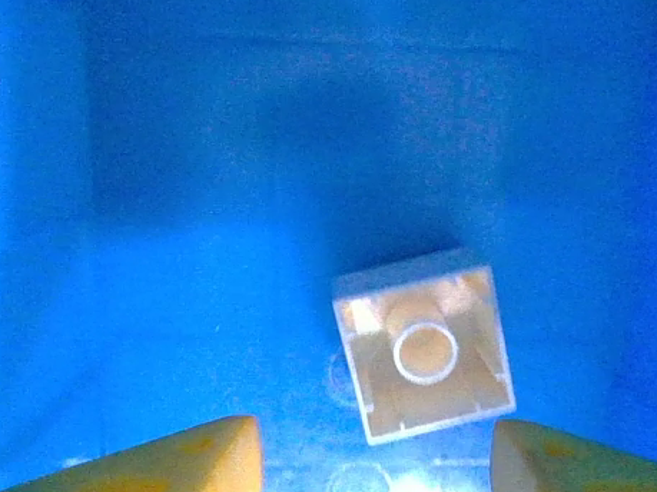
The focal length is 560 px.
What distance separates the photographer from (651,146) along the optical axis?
119 mm

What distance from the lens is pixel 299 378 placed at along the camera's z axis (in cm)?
13.6

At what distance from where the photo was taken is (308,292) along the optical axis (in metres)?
0.13

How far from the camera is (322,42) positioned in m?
0.12

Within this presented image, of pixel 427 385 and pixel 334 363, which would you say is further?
pixel 334 363

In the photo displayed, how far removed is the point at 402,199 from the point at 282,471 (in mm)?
74

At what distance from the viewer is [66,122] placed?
0.379ft

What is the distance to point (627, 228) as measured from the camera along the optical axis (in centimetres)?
12.5

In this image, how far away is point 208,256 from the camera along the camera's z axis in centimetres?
12.8

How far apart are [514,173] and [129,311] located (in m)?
0.09

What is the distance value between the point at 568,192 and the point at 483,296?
1.49 inches

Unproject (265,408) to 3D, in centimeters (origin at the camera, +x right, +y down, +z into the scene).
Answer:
(-1.5, 4.0, 13.7)

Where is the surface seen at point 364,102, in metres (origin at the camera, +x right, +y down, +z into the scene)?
(0.008, -0.031, 0.120)

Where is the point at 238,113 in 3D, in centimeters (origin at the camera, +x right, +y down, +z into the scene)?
(-1.9, -2.8, 12.1)

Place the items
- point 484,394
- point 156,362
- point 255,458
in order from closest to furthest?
1. point 255,458
2. point 484,394
3. point 156,362

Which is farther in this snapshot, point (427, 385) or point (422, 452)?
point (422, 452)

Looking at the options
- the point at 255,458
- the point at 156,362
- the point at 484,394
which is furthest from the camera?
the point at 156,362

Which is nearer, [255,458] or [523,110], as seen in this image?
[255,458]

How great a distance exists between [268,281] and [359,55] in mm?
54

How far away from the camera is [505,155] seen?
0.12 meters

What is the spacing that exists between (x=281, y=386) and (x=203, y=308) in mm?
27

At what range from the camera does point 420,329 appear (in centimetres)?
10.7
